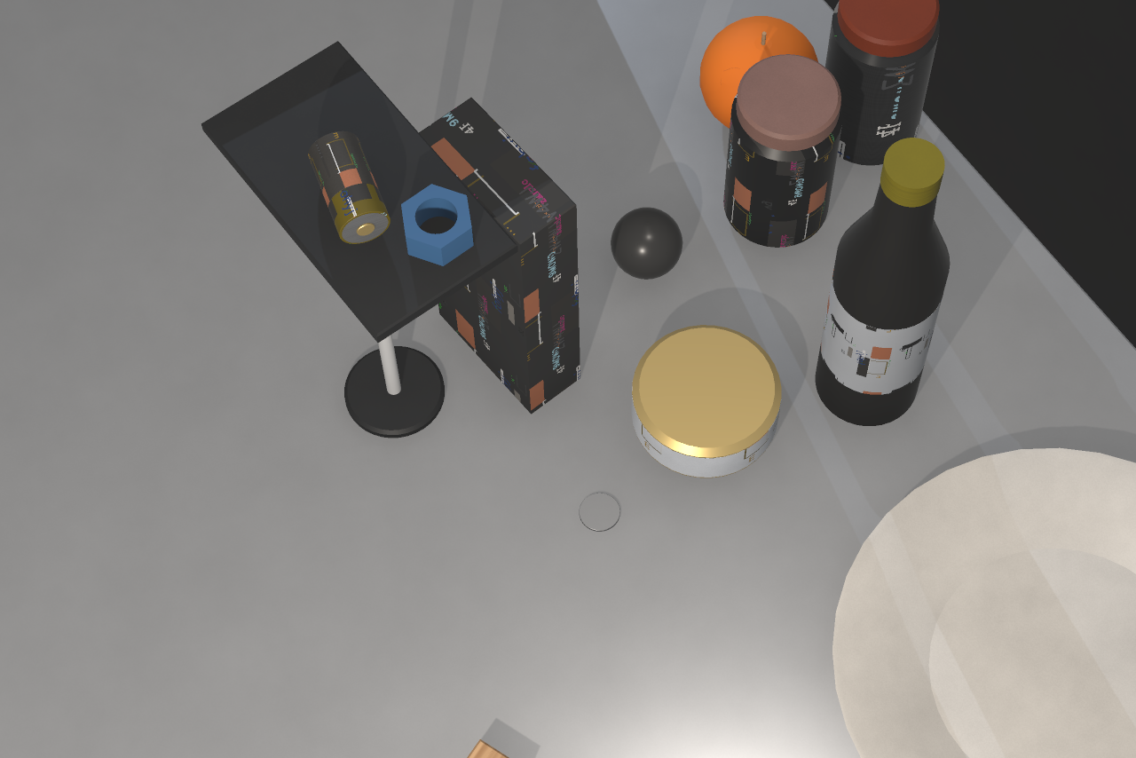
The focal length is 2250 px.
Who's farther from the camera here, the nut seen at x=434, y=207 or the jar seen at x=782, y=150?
The jar.
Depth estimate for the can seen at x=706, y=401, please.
1.27 m.
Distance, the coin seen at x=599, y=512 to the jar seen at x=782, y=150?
0.23 m.
